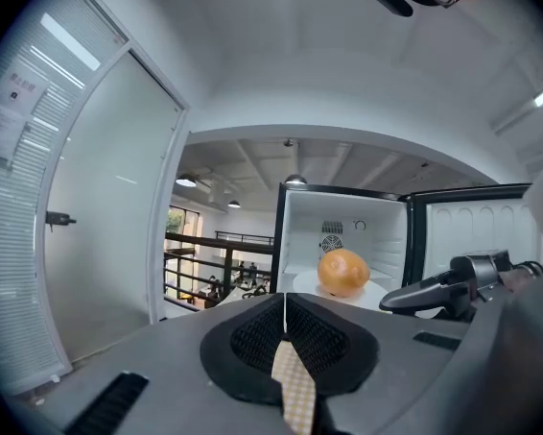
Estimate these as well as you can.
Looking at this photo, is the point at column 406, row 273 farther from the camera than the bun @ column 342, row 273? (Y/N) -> Y
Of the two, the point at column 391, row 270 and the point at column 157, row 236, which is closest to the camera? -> point at column 391, row 270
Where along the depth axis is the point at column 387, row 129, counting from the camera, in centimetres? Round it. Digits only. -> 103
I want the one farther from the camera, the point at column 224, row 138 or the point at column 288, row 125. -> point at column 224, row 138
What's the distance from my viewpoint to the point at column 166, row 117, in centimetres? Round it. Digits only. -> 111
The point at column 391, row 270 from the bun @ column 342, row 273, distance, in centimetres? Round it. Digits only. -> 36
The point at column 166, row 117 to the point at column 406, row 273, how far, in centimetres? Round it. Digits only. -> 199
